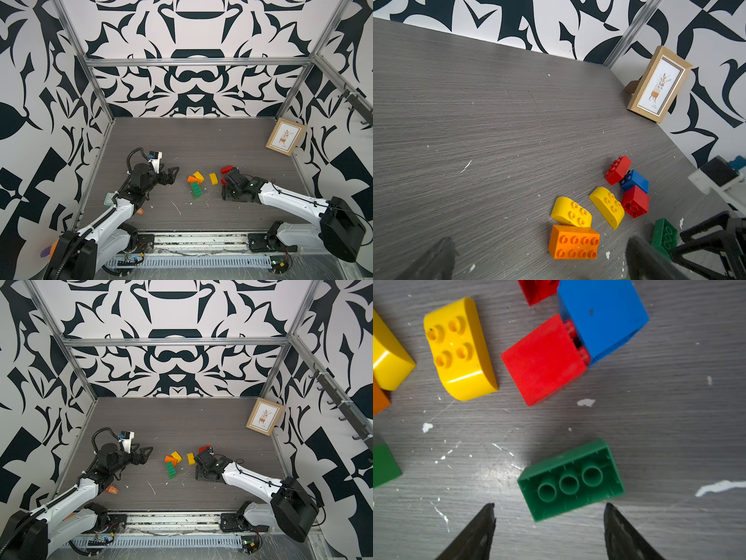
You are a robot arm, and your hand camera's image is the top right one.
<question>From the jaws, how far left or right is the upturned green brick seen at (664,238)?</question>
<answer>21.8 centimeters to the right</answer>
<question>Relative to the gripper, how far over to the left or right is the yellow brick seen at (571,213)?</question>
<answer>4.8 centimeters to the right</answer>
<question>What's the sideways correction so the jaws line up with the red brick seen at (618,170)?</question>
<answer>15.3 centimeters to the right</answer>
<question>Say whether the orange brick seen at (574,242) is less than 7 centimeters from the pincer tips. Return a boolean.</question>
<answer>False</answer>
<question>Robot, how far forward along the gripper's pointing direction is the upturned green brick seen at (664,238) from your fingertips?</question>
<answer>Approx. 14.8 centimeters</answer>
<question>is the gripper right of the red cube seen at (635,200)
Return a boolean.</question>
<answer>False</answer>
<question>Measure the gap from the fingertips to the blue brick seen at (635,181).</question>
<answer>Approx. 31.4 centimeters</answer>
